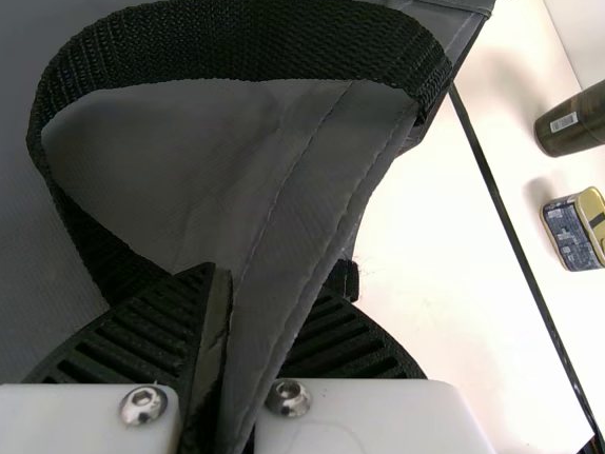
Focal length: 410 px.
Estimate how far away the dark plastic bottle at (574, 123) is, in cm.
50.5
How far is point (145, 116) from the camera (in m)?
0.23
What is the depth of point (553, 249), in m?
0.50
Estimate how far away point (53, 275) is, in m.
0.20
